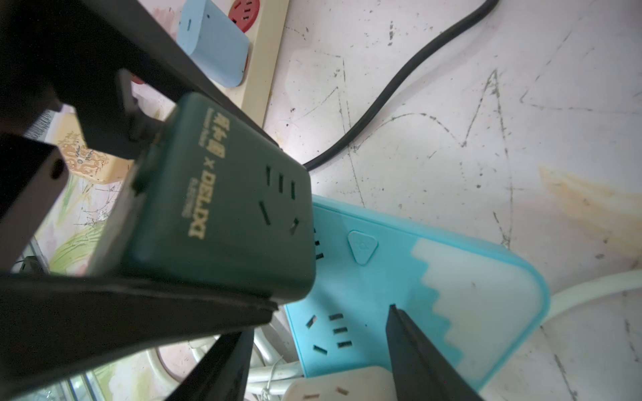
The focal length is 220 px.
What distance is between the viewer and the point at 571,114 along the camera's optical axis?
0.126m

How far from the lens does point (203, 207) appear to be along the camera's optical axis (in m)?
0.057

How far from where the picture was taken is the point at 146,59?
7.1cm

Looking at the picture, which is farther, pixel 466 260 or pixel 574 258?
pixel 574 258

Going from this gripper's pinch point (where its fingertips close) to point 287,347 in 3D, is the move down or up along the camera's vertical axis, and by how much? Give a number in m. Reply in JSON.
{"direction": "down", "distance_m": 0.061}

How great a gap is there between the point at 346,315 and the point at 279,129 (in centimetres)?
15.7

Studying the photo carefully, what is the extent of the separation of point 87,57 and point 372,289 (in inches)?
5.28

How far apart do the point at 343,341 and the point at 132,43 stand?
0.138 metres

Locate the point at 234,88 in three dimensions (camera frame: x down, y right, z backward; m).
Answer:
(-0.088, -0.072, -0.195)

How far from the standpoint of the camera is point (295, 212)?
0.085 meters

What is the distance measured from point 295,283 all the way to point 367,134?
130 mm

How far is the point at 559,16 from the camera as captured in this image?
13.4cm

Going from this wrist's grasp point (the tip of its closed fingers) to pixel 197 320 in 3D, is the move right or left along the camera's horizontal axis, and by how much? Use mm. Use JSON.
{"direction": "left", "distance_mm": 29}

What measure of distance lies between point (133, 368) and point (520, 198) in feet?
1.254

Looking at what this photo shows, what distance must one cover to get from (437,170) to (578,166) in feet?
0.223

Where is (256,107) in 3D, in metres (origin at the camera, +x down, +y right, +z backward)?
(-0.075, -0.056, -0.204)

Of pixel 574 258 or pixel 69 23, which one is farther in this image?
pixel 574 258

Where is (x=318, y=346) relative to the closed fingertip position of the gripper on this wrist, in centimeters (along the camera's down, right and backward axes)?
(2.2, 0.0, -2.1)

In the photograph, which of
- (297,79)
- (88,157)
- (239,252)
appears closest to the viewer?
(239,252)

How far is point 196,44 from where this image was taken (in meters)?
0.151

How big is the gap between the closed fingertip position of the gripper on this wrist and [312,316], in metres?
0.022

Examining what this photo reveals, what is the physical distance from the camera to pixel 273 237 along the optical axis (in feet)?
0.237

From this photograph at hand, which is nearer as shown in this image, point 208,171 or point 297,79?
point 208,171

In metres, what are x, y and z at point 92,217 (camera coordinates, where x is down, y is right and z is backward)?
(0.029, -0.329, -0.327)

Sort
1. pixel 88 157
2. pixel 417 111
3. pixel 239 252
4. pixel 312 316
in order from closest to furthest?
pixel 239 252, pixel 312 316, pixel 417 111, pixel 88 157

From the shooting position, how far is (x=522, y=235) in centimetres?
12.8

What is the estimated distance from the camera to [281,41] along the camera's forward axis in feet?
0.728
